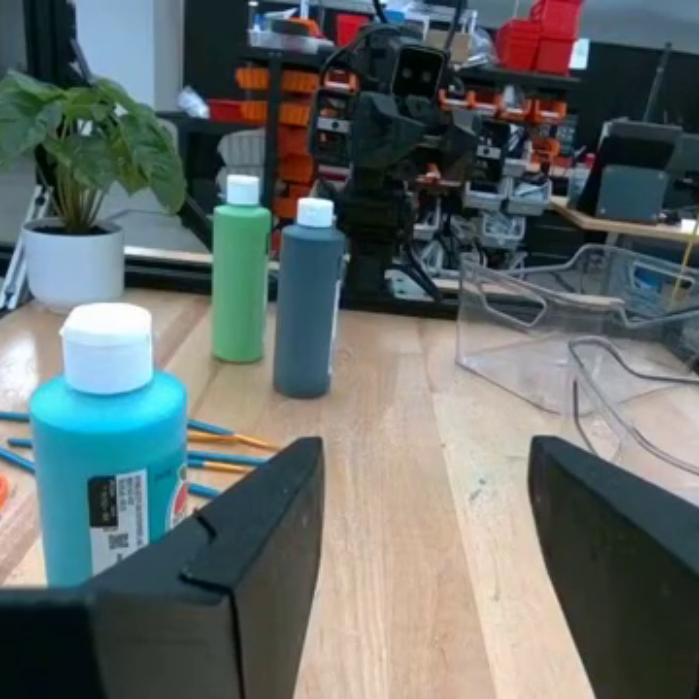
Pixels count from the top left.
- Check whether the width of the grey-blue bottle seen at [311, 249] is under 6 cm.
(A) Yes
(B) No
- (A)
- Looking at this picture, how long is the grey-blue bottle seen at [311, 249]?
(A) 16.2 cm
(B) 29.3 cm
(C) 53.2 cm
(D) 8.9 cm
- (A)
- The light blue bottle seen at [109, 410] or the grey-blue bottle seen at [311, 249]: which one is farther away from the camera?
(A) the grey-blue bottle
(B) the light blue bottle
- (A)
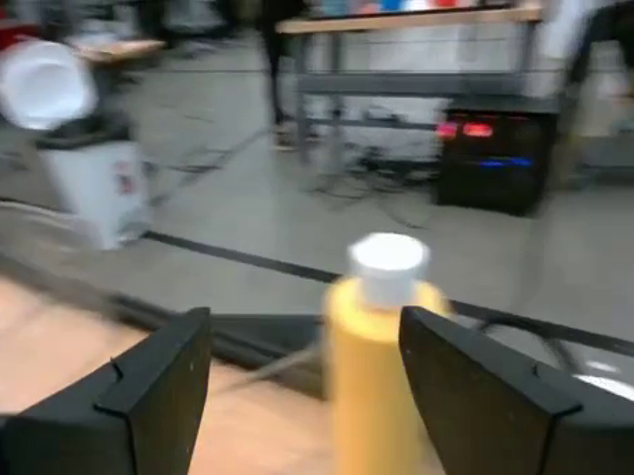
- Check whether the width of the white cap seen at [389, 256] is under 1.3 cm.
(A) Yes
(B) No
- (B)
